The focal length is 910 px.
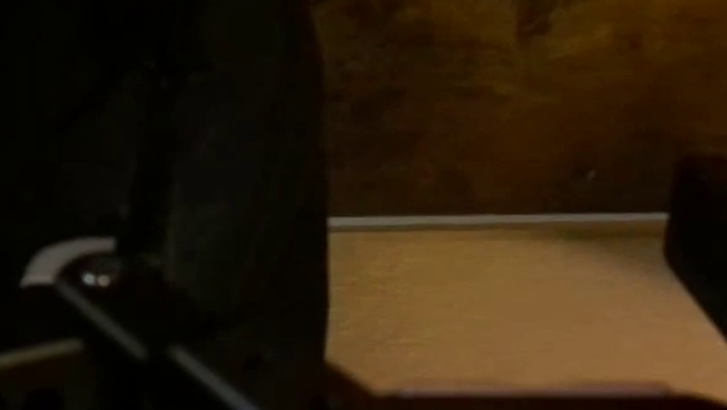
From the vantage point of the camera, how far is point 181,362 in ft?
0.298

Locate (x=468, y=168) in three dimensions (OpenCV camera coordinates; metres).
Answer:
(0.051, -0.019, 0.457)

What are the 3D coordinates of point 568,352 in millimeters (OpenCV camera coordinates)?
(85, 61, 406)

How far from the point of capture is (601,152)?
459 mm

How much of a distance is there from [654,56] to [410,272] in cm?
15.2

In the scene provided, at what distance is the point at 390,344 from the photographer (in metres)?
0.408

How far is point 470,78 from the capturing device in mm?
430

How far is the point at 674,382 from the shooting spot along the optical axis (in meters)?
0.395

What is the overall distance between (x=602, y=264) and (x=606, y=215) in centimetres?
3.3

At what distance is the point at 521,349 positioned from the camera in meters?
0.407

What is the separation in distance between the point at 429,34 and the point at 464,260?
11.5 centimetres

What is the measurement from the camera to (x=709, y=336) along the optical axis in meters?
0.418

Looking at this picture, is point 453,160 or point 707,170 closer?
point 707,170

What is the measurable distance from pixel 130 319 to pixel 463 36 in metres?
0.334

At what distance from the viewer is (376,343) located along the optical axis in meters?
0.408

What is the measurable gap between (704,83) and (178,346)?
0.398 metres

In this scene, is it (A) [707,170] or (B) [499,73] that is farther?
(B) [499,73]

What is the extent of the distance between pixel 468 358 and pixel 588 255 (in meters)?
0.099

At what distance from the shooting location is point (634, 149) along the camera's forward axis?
1.508 feet

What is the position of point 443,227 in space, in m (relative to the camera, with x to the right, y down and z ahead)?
(0.040, 0.011, 0.477)
